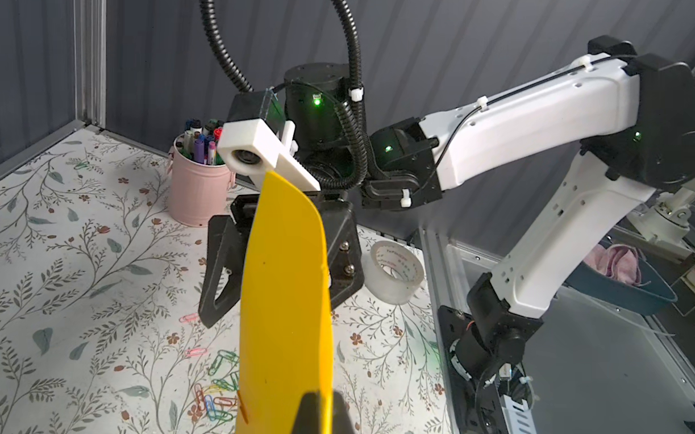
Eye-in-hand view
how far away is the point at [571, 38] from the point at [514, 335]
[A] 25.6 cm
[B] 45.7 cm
[B]
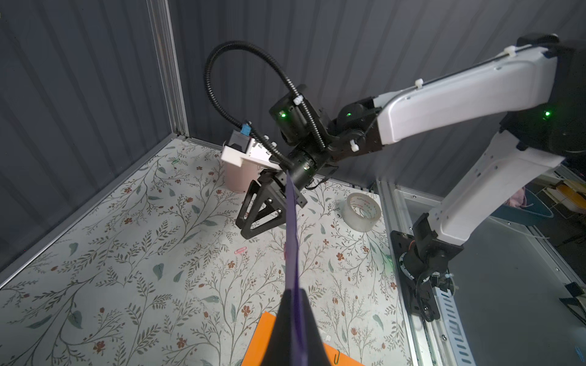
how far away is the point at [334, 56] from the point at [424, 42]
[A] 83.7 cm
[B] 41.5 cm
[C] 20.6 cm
[C]
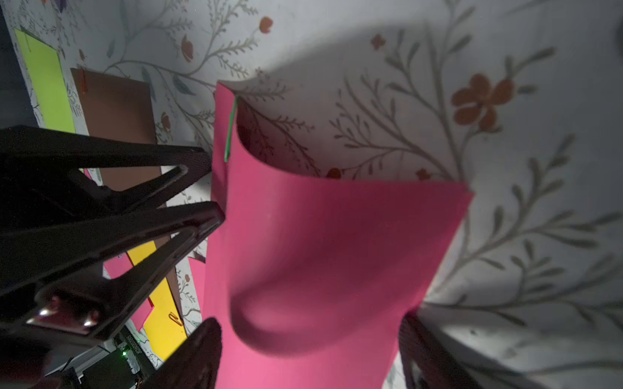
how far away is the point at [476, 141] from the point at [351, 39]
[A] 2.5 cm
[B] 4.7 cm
[B]
